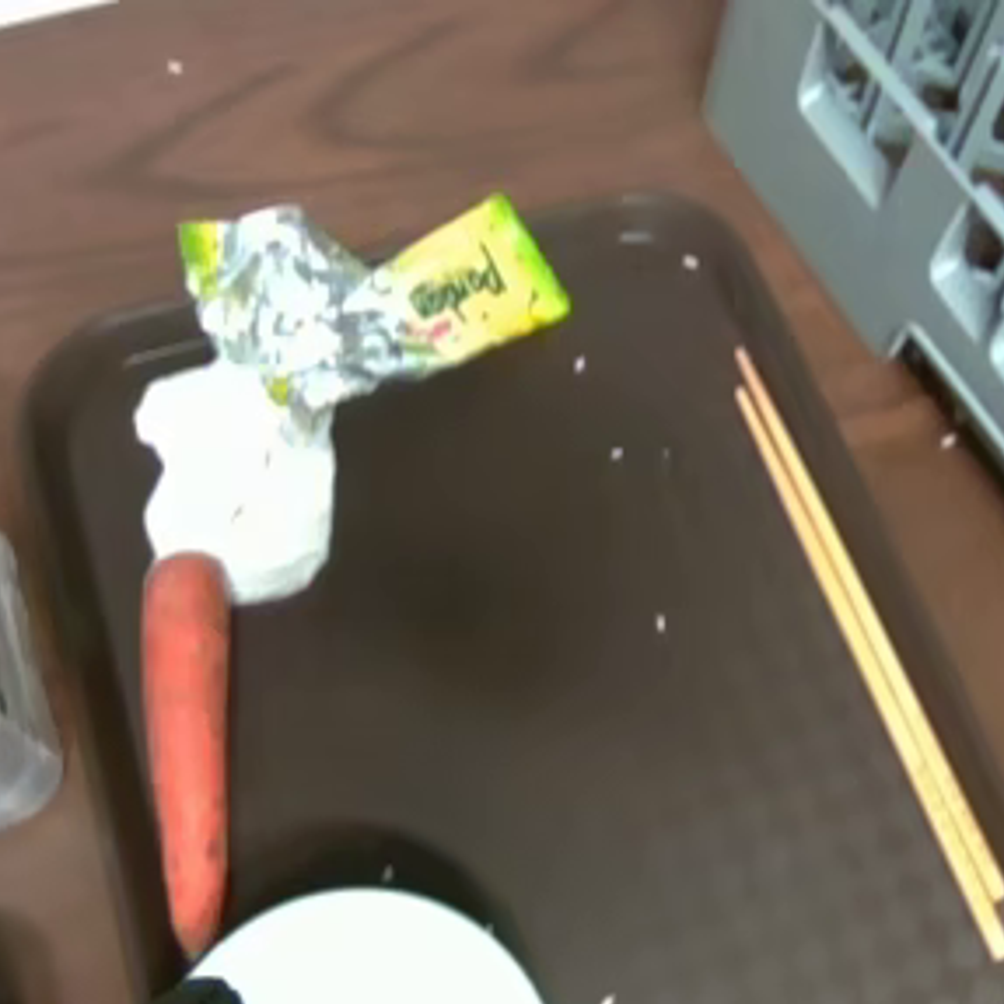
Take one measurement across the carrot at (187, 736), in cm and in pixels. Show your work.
Real span ~ 13.5 cm
Endpoints: (187, 554), (187, 953)
Apparent span = 953 - 554 = 399 px
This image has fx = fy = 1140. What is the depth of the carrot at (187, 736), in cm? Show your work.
Distance = focal length * real span / apparent span = 1140 * 13.5 / 399 = 38.6 cm
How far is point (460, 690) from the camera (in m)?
0.413
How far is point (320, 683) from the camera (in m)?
0.410
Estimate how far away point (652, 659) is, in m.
0.424
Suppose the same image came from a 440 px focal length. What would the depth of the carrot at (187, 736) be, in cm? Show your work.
Distance = focal length * real span / apparent span = 440 * 13.5 / 399 = 14.9 cm
